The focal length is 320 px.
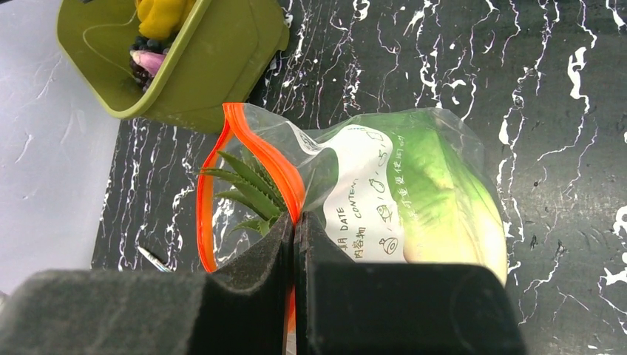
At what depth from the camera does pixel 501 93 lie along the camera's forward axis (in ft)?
1.122

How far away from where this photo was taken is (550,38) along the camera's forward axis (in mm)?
327

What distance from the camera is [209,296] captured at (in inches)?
1.56

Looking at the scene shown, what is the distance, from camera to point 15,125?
0.596 meters

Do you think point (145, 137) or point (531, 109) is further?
point (145, 137)

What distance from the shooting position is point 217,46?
15.93 inches

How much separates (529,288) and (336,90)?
32.3cm

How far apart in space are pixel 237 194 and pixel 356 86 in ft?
0.898

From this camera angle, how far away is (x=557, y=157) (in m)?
0.309

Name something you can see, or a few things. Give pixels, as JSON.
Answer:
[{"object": "red-orange zipper", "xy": [203, 200]}]

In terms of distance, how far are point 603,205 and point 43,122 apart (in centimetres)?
88.1

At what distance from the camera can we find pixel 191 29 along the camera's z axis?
362mm

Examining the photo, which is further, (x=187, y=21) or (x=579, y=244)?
(x=187, y=21)

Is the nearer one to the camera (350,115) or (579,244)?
(579,244)

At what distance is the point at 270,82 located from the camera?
1.676ft

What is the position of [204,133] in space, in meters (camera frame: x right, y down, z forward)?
(-0.195, -0.084, 0.571)

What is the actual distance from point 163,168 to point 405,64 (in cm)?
47.5

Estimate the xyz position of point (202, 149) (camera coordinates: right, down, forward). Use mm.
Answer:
(-198, -56, 568)
